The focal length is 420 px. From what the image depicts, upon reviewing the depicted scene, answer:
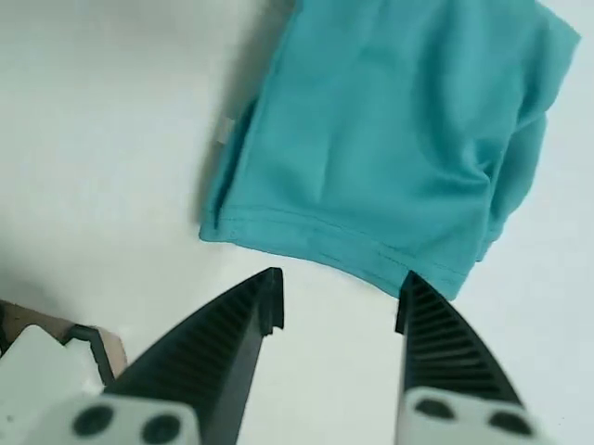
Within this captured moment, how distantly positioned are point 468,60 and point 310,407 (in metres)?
0.229

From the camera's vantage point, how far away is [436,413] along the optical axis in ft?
0.244

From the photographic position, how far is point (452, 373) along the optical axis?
0.285 feet

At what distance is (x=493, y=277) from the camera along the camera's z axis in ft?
0.887

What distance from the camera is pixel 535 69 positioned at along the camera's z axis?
203mm

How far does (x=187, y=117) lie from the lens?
0.213m

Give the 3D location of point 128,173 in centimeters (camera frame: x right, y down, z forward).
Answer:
(-9.2, -2.6, 21.8)

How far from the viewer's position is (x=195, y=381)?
0.086 m

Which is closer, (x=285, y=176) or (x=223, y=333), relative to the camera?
(x=223, y=333)

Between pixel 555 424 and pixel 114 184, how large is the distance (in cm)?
35.3

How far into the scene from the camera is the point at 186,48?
8.01 inches

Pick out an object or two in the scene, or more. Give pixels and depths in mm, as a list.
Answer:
- white table [102,120]: 208 mm
- teal shirt [390,139]: 219 mm

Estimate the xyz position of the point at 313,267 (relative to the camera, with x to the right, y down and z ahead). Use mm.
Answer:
(4, 27, 250)

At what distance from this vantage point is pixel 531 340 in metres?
0.291

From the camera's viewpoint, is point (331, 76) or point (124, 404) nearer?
point (124, 404)

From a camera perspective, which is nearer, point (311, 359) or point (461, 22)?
point (461, 22)

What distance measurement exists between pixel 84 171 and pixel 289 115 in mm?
109

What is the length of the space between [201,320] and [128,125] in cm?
14.3
